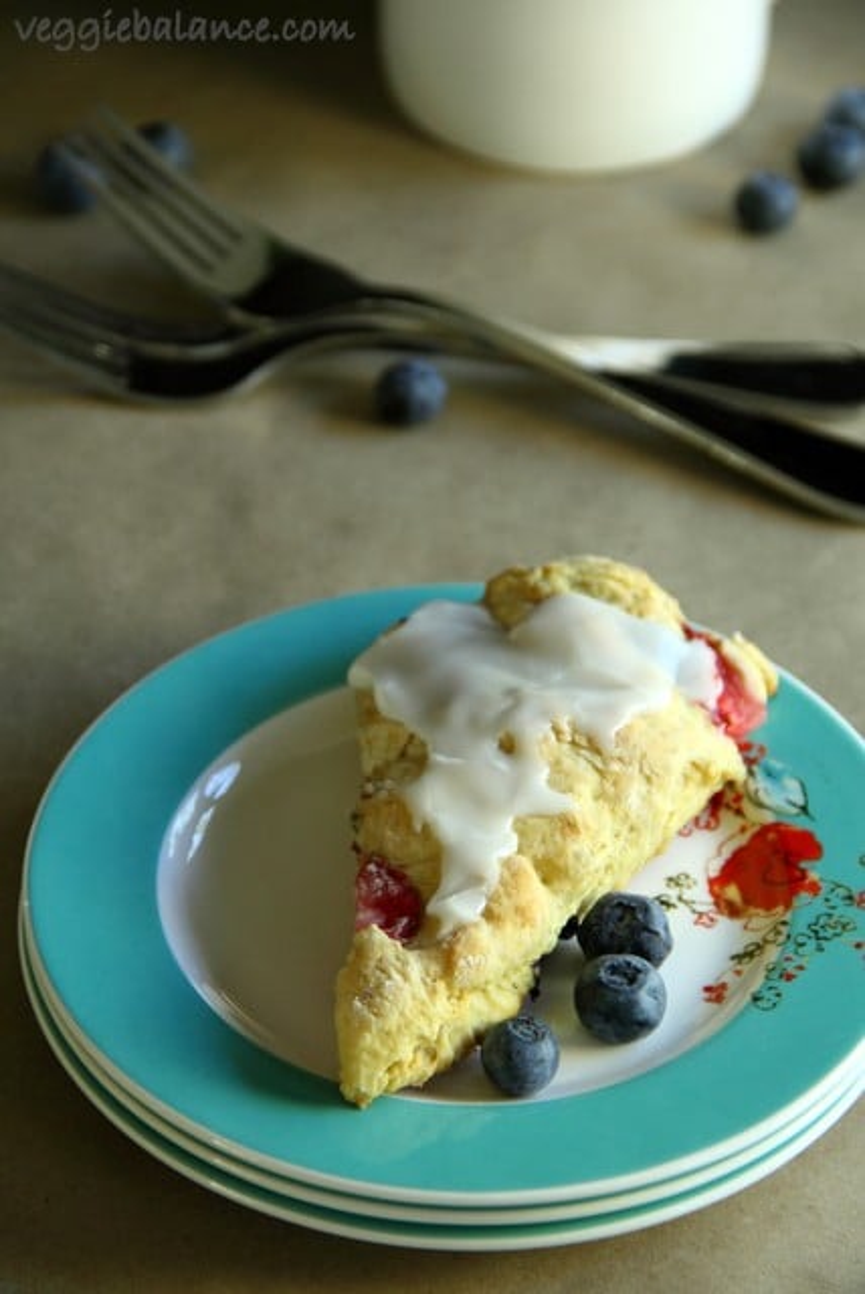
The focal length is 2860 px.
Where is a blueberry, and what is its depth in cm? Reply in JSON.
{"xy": [619, 997], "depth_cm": 44.1}
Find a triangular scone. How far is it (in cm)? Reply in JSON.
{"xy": [550, 850], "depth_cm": 45.9}
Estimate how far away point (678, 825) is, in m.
0.481
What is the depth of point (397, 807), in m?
0.463
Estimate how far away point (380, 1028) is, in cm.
42.9
